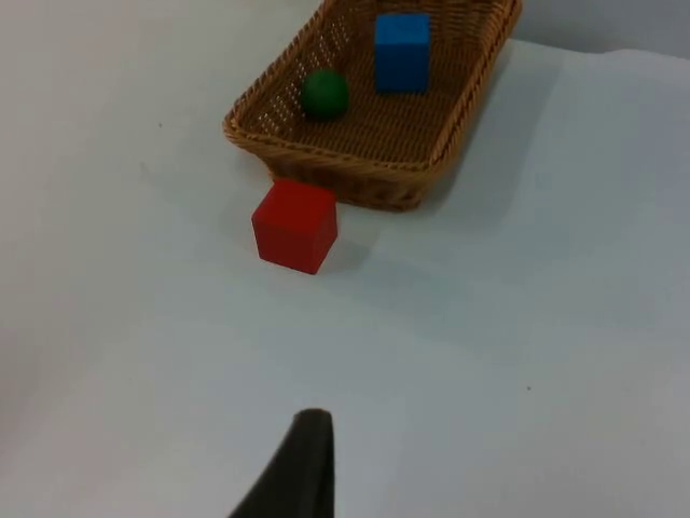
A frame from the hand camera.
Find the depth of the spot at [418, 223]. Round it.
Around 21 inches.
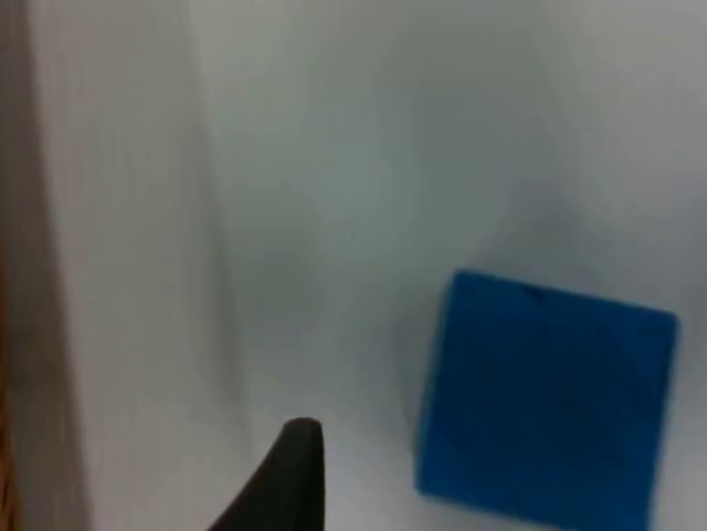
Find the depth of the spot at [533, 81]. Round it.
Around 8 inches.
